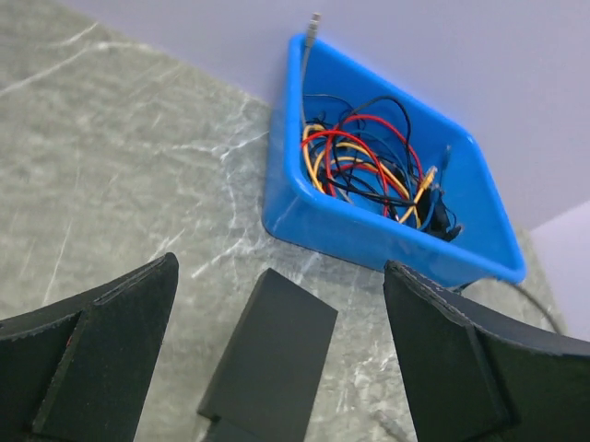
| estimated depth of the point at (188, 199) | 43 cm. |
| depth order the point at (448, 125) vs the point at (197, 22) - farther | The point at (448, 125). |
| the point at (478, 65) distance from lens | 56 cm. |
